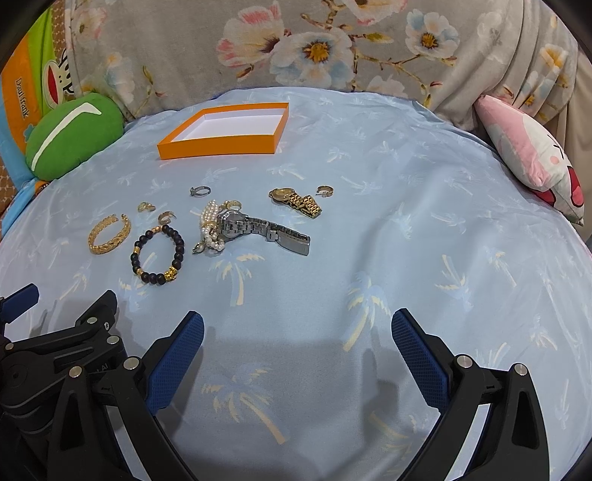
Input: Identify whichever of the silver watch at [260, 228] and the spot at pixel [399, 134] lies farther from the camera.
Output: The spot at pixel [399, 134].
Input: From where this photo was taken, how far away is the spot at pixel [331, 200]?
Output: 24.0 cm.
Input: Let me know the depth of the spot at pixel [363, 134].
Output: 39.2 cm.
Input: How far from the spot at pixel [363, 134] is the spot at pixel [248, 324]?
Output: 38.9 cm.
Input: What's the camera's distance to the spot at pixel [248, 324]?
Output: 13.9 cm.
